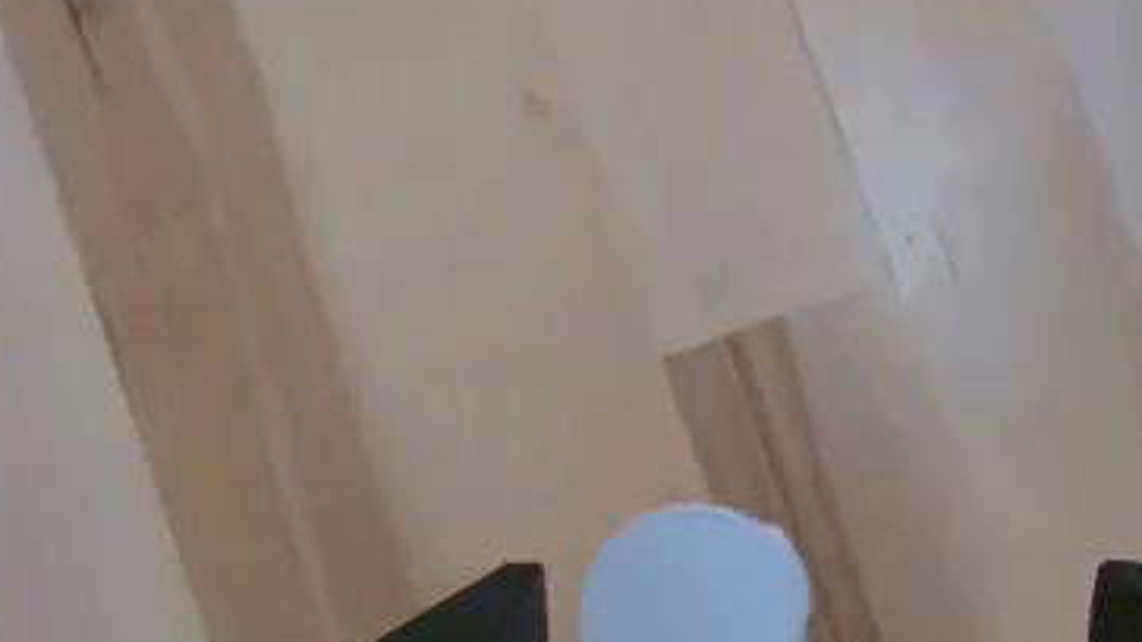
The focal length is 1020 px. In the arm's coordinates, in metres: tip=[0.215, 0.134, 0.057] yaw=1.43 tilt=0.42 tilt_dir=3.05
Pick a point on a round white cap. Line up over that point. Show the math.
Round white cap: pixel (693, 615)
Spot straight below the gripper: (817, 593)
Offset right in the image ~ -0.015 m
Offset up in the image ~ -0.003 m
Image right, in the arm's axes = (cos(yaw), sin(yaw)) = (cos(1.43), sin(1.43)) = (0.140, 0.990)
Image up, in the arm's axes = (-sin(yaw), cos(yaw)) = (-0.990, 0.140)
Move = offset right * image right + offset up * image up = -0.015 * (0.140, 0.990) + (-0.003) * (-0.990, 0.140) = (0.001, -0.015) m
Target = tip + move = (0.215, 0.134) + (0.001, -0.015) = (0.216, 0.119) m
Distance to move = sqrt(0.001**2 + (-0.015)**2) = 0.015 m
Lined up to begin with (within 0.02 m)? 0.015 < 0.02, so yes
